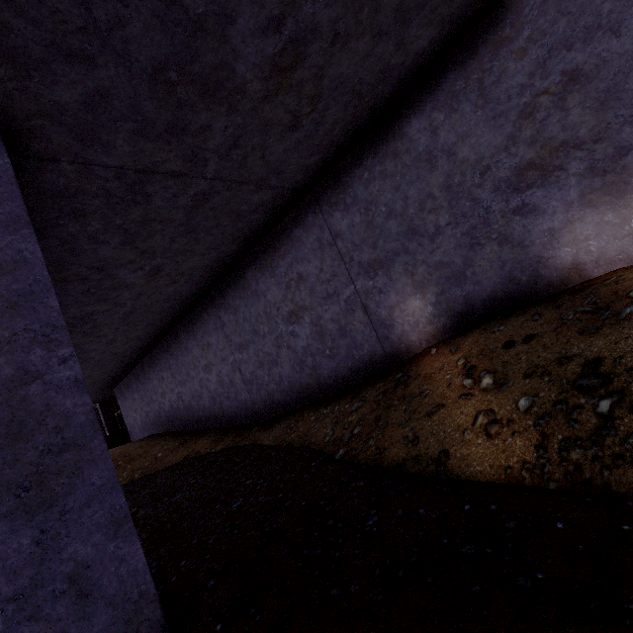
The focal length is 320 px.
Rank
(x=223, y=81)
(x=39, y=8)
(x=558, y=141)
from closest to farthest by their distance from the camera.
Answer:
(x=39, y=8) < (x=223, y=81) < (x=558, y=141)

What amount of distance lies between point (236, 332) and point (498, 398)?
587 centimetres

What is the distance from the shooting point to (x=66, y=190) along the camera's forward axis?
302 centimetres

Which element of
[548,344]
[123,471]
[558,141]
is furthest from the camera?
[123,471]

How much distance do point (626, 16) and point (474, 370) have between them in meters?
3.08

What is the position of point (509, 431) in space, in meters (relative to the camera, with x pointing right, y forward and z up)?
(1.27, 2.07, -0.75)

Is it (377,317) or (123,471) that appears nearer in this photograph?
(377,317)

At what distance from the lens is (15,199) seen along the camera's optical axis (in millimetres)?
2129

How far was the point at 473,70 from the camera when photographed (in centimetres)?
326

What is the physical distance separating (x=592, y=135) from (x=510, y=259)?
121 centimetres

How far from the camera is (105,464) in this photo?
1.94 m

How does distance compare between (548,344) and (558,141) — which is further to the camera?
(558,141)

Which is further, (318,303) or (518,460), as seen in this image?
(318,303)

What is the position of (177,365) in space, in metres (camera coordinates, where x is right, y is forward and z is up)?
(-4.36, 9.93, -1.54)

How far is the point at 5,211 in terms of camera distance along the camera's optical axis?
2070 mm

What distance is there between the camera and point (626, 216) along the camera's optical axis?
9.01 ft

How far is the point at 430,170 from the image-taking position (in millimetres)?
3740

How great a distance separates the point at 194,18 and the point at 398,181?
2680mm

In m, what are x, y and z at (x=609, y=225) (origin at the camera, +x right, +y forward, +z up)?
(2.62, 2.83, 0.82)

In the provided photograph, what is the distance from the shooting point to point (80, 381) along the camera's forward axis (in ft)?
6.58

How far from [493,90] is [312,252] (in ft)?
9.92

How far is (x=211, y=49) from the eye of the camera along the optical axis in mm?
2346

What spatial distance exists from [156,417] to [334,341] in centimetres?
1023
